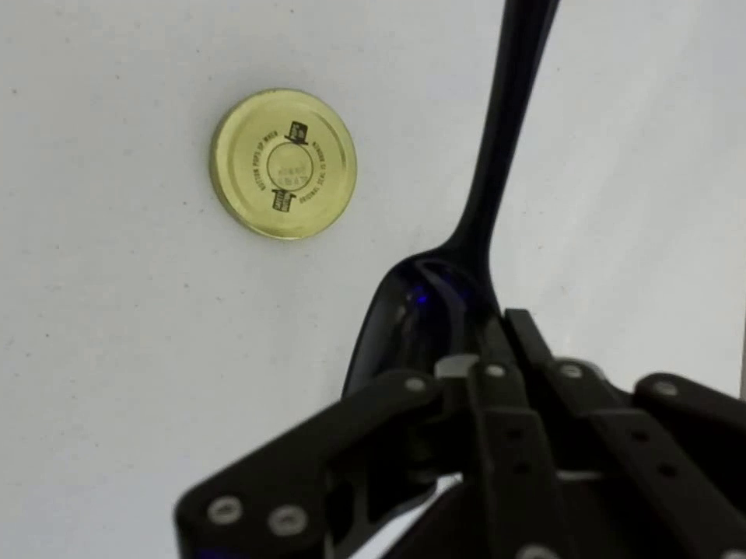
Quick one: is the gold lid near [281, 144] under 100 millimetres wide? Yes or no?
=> yes
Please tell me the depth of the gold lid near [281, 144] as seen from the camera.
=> 250 millimetres
